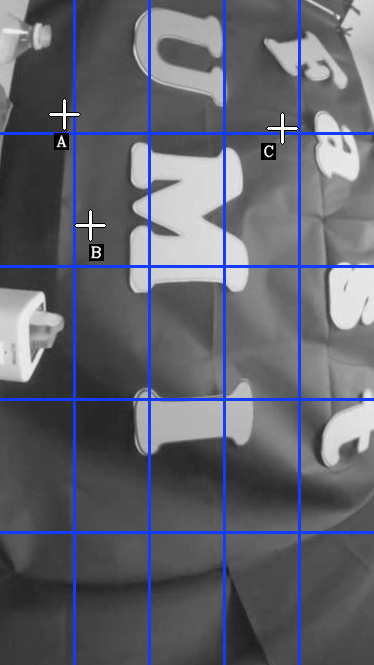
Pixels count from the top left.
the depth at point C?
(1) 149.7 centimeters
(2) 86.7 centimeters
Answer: 2
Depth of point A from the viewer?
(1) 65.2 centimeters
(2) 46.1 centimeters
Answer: 1
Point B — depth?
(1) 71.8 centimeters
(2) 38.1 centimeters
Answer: 1
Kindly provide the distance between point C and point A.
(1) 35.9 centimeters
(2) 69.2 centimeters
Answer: 2
